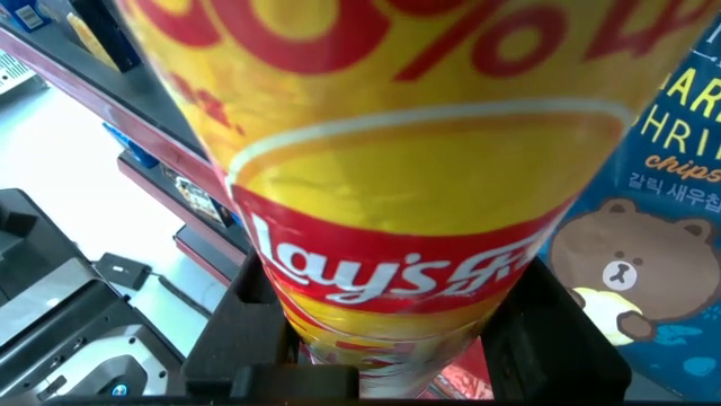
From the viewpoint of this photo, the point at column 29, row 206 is 19.8 inches away.
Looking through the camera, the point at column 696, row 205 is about 7.0 inches away.
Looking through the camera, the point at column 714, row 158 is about 6.9 inches away.
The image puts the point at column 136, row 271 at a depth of 55.7 inches.
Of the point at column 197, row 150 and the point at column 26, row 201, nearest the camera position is the point at column 197, row 150.
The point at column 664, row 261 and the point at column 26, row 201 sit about 27.6 inches from each other.
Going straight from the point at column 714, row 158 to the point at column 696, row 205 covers 0.9 inches.
